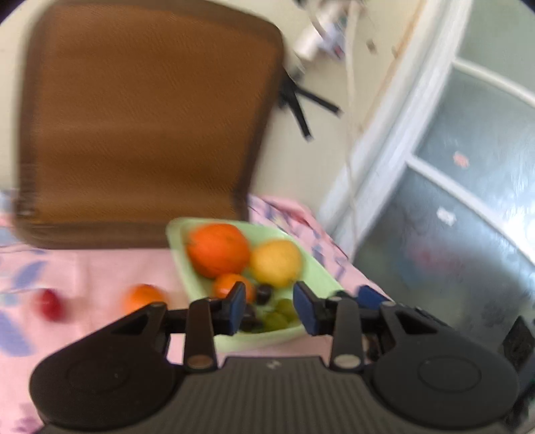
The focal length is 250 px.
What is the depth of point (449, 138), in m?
0.39
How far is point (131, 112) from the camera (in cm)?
25.1
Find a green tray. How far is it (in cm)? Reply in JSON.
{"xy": [322, 277], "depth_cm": 29.9}
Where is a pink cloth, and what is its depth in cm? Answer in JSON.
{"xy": [92, 279], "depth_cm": 19.6}
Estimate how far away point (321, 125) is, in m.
0.46
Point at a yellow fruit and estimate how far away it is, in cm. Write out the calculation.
Location: (276, 264)
Endpoints: (250, 269), (302, 258)
Apparent size = sqrt((302 - 250)**2 + (269 - 258)**2) = 53 px
Real size ~ 6.1 cm
Depth = focal length * real size / apparent size = 250 * 6.1 / 53 = 28.8 cm
